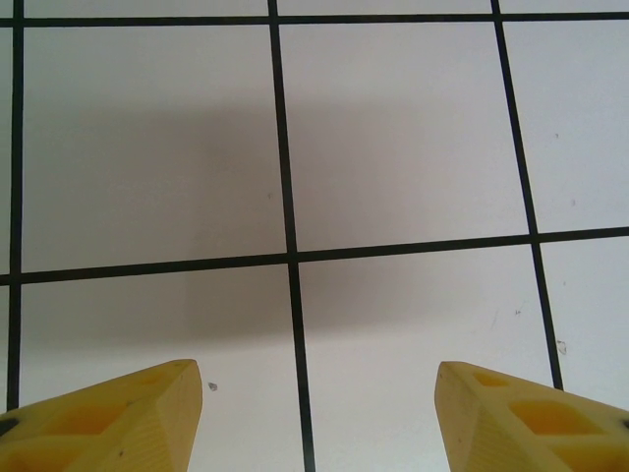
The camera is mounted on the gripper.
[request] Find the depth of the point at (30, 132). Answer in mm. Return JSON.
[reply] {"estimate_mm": 146}
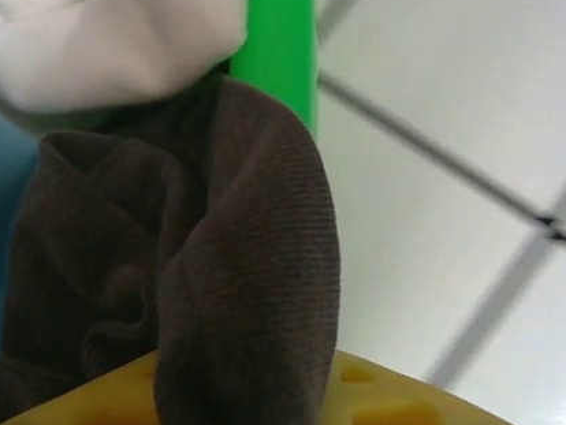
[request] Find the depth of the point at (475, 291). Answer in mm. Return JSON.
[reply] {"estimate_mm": 173}
